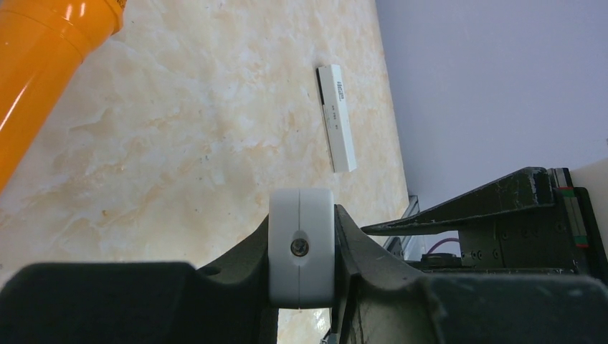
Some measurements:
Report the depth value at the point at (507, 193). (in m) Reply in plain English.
Looking through the camera, the point at (507, 193) is about 0.166 m away.
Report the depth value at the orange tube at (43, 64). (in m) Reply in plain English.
Looking through the camera, the orange tube at (43, 64) is about 0.143 m away.
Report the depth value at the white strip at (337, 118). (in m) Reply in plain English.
Looking through the camera, the white strip at (337, 118) is about 0.434 m away.
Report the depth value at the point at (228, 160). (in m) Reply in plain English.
Looking through the camera, the point at (228, 160) is about 0.285 m away.
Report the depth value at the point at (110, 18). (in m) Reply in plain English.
Looking through the camera, the point at (110, 18) is about 0.166 m away.
